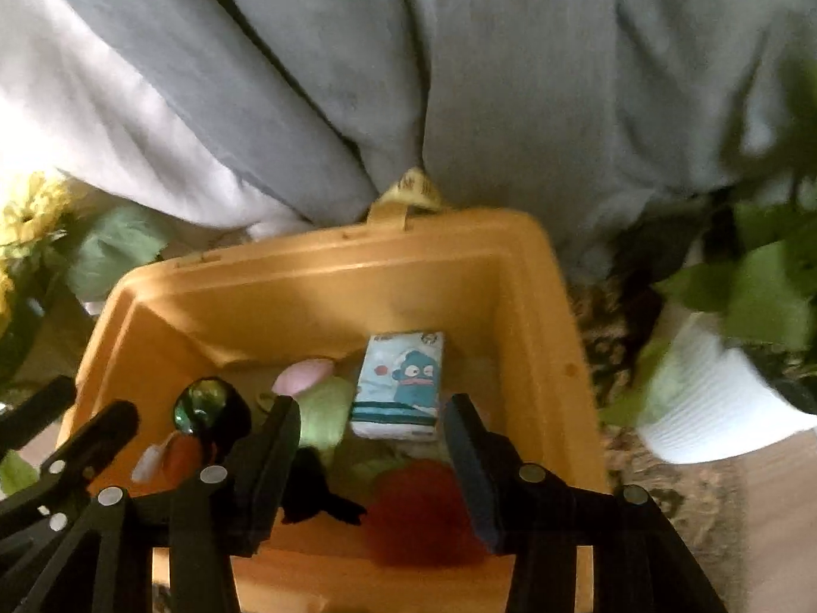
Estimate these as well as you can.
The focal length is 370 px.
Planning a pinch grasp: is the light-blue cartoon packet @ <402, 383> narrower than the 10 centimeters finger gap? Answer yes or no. Yes
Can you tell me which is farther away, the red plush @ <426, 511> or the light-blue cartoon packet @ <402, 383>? That would be the light-blue cartoon packet.
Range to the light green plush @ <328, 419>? I'd estimate 21.2 centimeters.
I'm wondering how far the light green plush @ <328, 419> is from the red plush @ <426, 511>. Around 7.9 centimeters.
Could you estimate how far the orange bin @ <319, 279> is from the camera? It's about 22.0 centimeters away.
